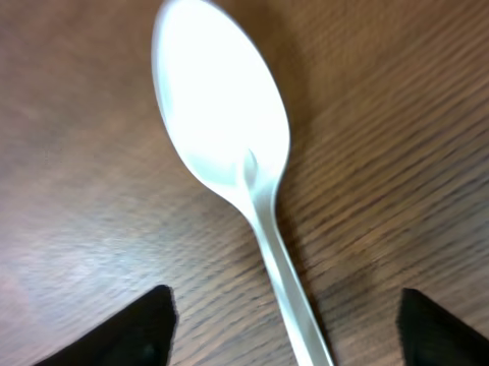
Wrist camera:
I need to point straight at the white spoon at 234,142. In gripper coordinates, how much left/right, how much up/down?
left by 17 mm / up by 37 mm

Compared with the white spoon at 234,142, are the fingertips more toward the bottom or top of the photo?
bottom

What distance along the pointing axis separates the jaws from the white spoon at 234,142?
approximately 34 mm

